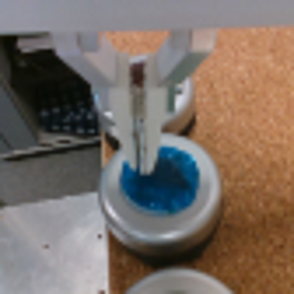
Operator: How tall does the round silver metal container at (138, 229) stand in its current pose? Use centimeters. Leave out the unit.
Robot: 4.2
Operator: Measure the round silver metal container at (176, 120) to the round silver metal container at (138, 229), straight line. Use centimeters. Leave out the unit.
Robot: 8.1
